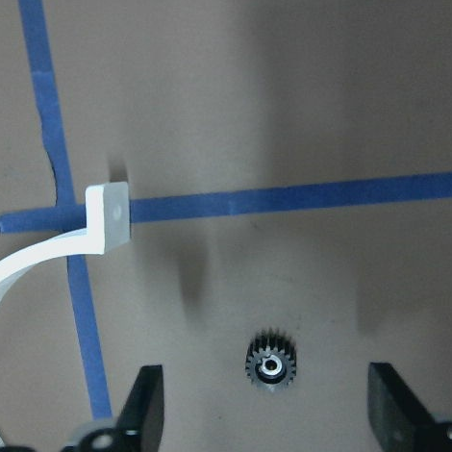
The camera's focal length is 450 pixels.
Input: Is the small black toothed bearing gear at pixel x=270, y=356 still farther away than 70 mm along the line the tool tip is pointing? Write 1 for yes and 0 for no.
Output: 0
